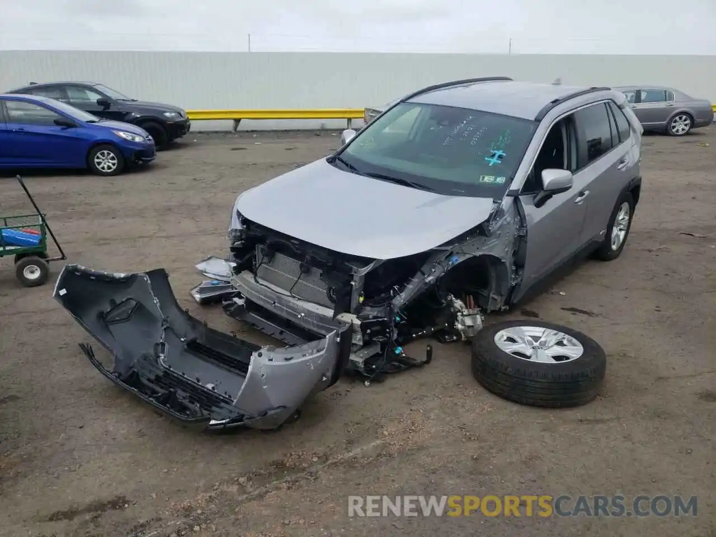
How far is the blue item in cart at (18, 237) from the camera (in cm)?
624.6
